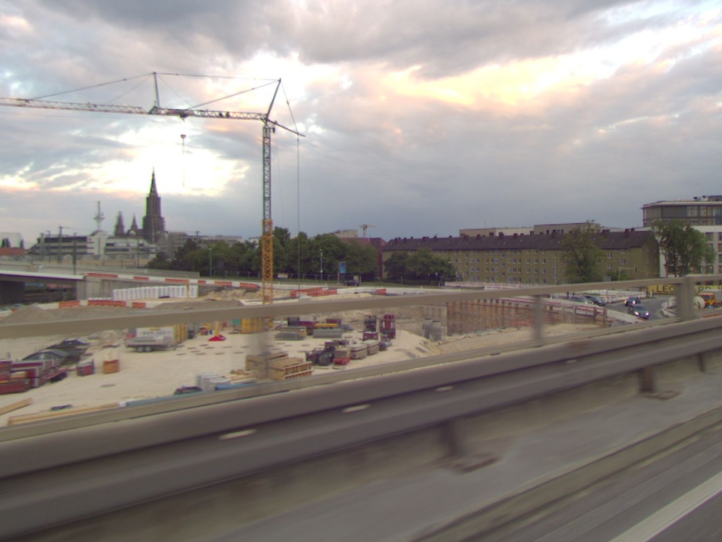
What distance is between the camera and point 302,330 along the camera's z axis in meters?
62.5

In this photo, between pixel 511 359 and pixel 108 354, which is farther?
pixel 511 359

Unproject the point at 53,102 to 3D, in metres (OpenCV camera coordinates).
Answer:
(-41.79, -22.14, 82.14)

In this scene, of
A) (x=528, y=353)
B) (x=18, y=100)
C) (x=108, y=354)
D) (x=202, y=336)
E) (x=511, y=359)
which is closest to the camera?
(x=108, y=354)

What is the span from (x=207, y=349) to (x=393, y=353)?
58.9 ft

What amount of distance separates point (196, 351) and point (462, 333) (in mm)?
34468

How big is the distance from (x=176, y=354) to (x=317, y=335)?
47.6 feet

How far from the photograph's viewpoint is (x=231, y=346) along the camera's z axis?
58490 millimetres

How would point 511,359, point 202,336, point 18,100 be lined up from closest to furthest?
point 511,359
point 202,336
point 18,100

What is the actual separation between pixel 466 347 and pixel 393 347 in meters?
11.8

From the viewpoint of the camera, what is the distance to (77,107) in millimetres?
81765

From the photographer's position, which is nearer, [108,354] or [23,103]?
[108,354]

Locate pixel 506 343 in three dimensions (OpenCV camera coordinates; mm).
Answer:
(16629, 7961, 66141)

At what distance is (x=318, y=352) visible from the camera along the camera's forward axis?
1954 inches

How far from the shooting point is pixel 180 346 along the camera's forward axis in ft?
186

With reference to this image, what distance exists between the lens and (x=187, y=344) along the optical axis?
6001cm

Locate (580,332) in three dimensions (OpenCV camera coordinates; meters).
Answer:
(28.35, 7.63, 73.96)

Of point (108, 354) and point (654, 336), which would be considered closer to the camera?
point (108, 354)

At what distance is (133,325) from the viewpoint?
63.3 metres

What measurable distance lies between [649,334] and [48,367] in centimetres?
6108

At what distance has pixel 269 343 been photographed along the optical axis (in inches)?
2346

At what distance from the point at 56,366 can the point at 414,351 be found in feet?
102

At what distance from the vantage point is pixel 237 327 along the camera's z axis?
72.9 m
